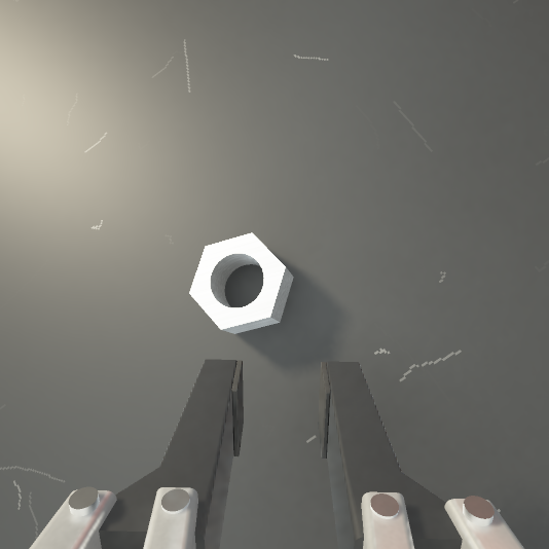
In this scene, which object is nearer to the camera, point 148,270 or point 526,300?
point 526,300

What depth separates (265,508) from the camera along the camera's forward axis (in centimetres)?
15.8

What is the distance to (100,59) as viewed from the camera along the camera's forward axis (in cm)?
22.0

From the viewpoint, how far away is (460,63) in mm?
180

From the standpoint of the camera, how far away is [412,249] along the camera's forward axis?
0.167 m

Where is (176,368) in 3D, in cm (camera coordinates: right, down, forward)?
(-3.9, 3.7, 17.7)

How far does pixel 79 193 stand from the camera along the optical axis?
0.672 feet

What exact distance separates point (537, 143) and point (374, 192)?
0.202 feet

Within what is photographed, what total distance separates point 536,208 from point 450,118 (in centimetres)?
4.7

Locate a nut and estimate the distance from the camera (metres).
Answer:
(221, 269), 0.171 metres

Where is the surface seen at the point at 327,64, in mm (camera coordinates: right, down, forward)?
(23, -91, 192)

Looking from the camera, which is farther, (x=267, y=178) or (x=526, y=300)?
(x=267, y=178)

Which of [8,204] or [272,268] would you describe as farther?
[8,204]

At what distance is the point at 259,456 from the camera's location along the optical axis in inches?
6.40

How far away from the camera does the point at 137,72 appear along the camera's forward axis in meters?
0.213

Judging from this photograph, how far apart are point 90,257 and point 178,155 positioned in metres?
0.059

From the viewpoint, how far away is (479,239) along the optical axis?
0.163 metres

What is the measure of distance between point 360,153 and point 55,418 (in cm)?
16.5
